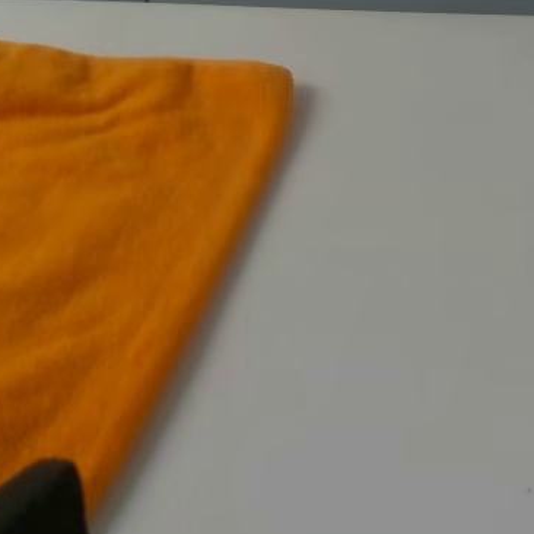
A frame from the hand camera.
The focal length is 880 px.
Question: By how much should the gripper move forward to bring its tips level with the towel near (99, 183) (cm)? Return JSON.
Answer: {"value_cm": 40.1}

Question: What lateral correction lines the TCP up with the towel near (99, 183) (cm)? Return JSON. Count left as positive.
Answer: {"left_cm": 17.8}

